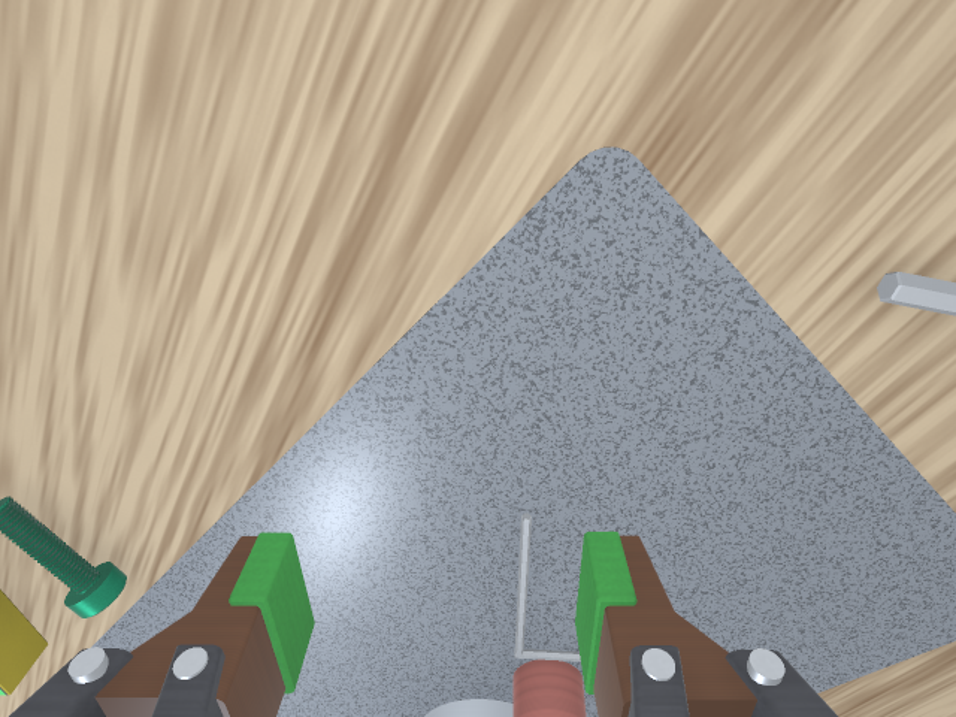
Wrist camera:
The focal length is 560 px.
**Question:** What is the remaining forward travel for the fingers to reach the hex key?
1: 6.5 centimetres 2: 4.5 centimetres 3: 3.0 centimetres 4: 9.6 centimetres
**Answer:** 1

**Question:** What is the remaining forward travel for the fingers to reach the bolt?
1: 10.0 centimetres 2: 6.5 centimetres 3: 15.6 centimetres
**Answer:** 2

**Question:** What is the remaining forward travel for the fingers to reach point [716, 581]?
1: 4.1 centimetres 2: 10.1 centimetres 3: 15.8 centimetres 4: 6.5 centimetres
**Answer:** 4

**Question:** What is the remaining forward travel for the fingers to reach point [12, 21]?
1: 10.4 centimetres 2: 6.7 centimetres
**Answer:** 2

**Question:** What is the remaining forward travel for the fingers to reach point [302, 312]?
1: 6.7 centimetres 2: 11.7 centimetres
**Answer:** 1

